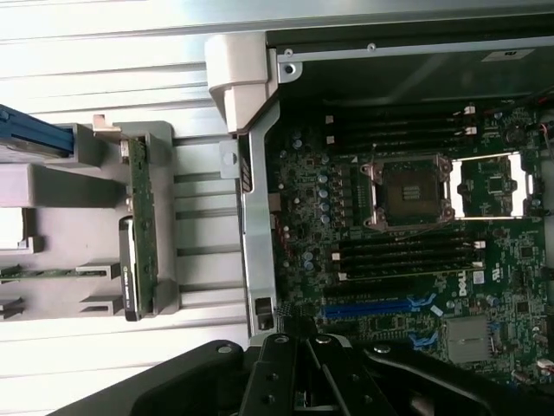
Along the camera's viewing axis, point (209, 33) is 37 centimetres out.
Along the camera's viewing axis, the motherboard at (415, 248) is 35 centimetres out.
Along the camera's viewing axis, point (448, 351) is 36 centimetres out.
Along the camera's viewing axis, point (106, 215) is 36 centimetres out.
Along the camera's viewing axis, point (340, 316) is 35 centimetres out.
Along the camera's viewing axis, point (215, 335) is 37 centimetres out.
